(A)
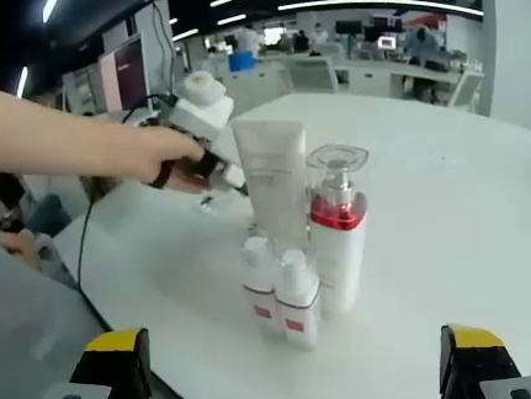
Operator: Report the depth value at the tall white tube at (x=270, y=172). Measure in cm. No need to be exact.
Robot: 20 cm
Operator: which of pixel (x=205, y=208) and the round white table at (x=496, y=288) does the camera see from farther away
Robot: pixel (x=205, y=208)
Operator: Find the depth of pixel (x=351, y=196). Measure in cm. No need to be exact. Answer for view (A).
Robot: 18 cm
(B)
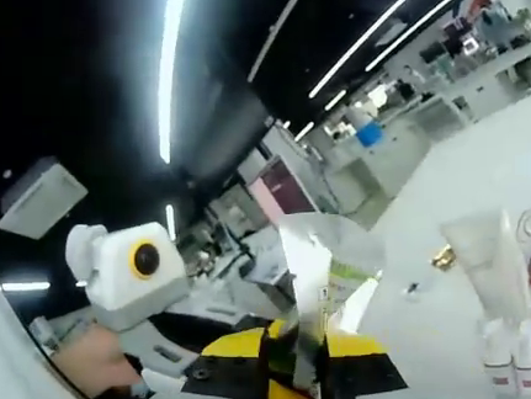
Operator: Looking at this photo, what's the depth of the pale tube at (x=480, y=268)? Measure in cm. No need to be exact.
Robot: 15 cm
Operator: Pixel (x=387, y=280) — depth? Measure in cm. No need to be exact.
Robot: 49 cm
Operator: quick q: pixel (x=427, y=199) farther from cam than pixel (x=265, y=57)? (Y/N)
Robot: N
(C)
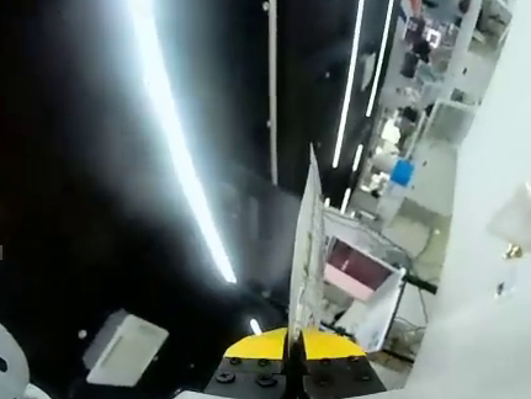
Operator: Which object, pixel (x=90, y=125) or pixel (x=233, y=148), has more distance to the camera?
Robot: pixel (x=233, y=148)
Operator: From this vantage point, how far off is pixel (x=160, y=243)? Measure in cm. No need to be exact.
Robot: 274 cm
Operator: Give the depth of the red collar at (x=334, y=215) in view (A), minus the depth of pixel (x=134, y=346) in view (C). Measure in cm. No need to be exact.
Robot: -212 cm
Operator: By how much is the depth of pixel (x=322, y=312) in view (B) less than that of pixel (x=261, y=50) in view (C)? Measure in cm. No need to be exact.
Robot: 260 cm
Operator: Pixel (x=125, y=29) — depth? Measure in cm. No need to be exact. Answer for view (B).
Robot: 166 cm
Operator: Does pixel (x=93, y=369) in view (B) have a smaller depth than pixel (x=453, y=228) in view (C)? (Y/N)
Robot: Y
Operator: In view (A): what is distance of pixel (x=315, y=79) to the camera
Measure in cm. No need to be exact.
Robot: 191 cm
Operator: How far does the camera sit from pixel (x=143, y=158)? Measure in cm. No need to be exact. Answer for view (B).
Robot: 340 cm
